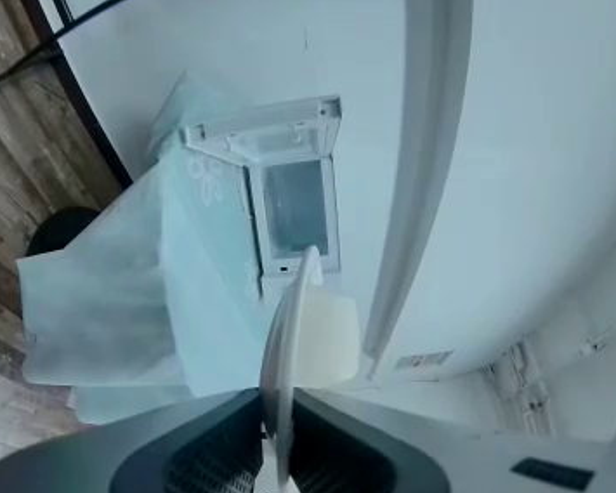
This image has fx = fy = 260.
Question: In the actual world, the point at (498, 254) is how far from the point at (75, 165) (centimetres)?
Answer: The estimated distance from the point at (75, 165) to the point at (498, 254) is 217 cm.

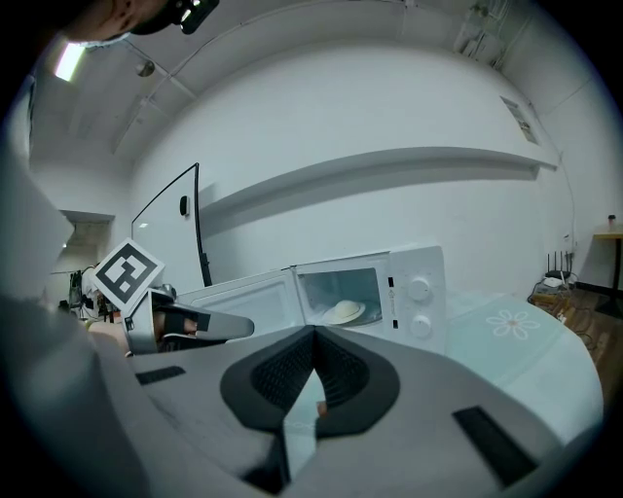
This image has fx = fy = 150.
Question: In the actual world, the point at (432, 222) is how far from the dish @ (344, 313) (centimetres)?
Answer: The estimated distance from the dish @ (344, 313) to the point at (432, 222) is 79 cm.

